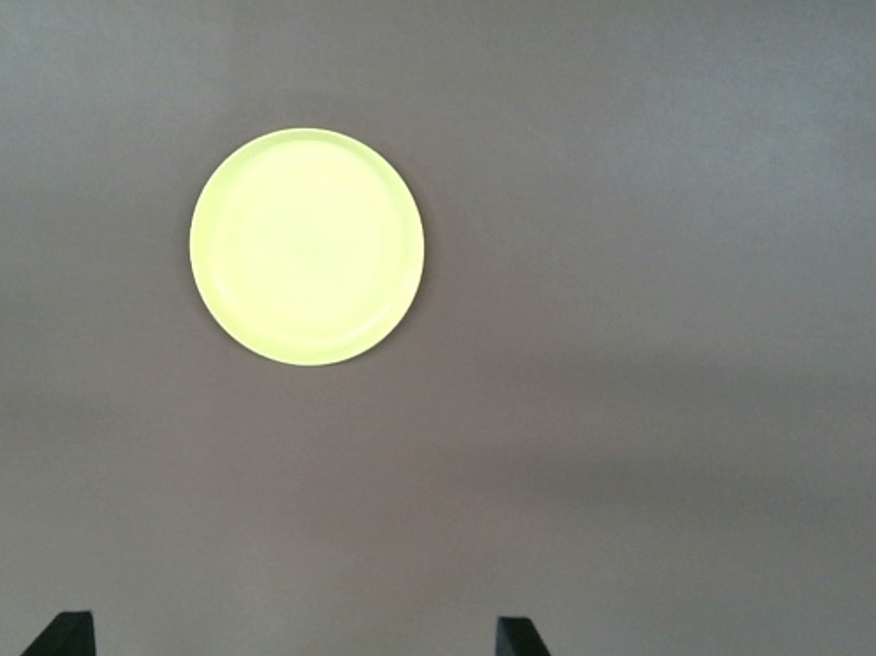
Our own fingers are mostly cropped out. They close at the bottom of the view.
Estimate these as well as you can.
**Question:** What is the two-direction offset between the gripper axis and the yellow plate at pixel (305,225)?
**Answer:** Go 0.8 in to the left and 5.6 in up.

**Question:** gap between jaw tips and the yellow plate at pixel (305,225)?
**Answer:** 16.7 in away.

